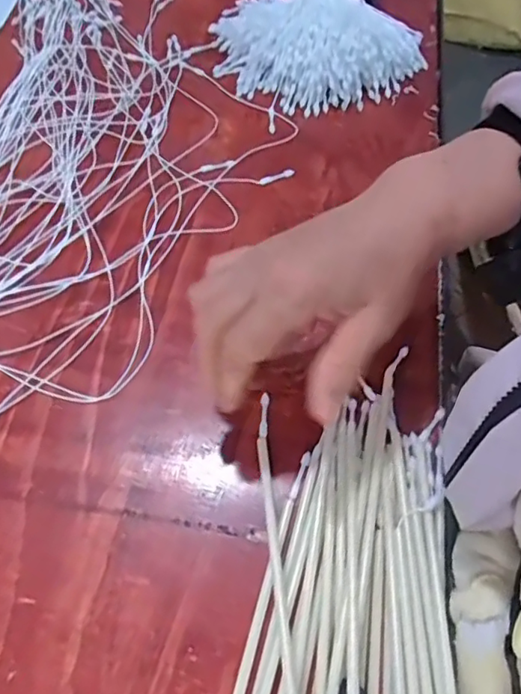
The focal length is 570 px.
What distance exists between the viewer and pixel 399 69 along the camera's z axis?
0.542 metres

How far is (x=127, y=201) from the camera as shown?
470mm

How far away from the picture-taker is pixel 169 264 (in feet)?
1.464

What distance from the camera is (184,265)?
1.447ft

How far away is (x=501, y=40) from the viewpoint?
1.633 m

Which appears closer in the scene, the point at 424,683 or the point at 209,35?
the point at 424,683

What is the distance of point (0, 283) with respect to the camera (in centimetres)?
43.2

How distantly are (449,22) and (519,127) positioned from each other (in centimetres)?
162.1

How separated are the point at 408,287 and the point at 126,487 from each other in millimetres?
207

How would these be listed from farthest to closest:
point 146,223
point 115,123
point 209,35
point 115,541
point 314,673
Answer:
point 209,35 → point 115,123 → point 146,223 → point 115,541 → point 314,673

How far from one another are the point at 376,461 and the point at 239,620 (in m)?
0.119

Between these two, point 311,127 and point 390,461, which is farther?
point 311,127

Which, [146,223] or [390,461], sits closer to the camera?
[390,461]

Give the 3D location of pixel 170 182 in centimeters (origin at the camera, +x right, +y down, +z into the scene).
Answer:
(-7.6, -13.9, 48.1)

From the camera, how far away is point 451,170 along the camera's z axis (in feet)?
0.968

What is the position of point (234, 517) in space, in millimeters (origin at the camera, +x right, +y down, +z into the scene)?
(-15, 101, 344)

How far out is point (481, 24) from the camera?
1596mm

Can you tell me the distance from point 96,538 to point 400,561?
0.174m

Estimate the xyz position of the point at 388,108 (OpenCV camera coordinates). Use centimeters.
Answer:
(12.3, -22.9, 53.6)

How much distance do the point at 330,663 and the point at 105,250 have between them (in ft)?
1.050

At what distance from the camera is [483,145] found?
0.298m

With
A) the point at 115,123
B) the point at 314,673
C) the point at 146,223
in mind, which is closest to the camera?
the point at 314,673

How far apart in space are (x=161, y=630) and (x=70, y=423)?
5.46 inches
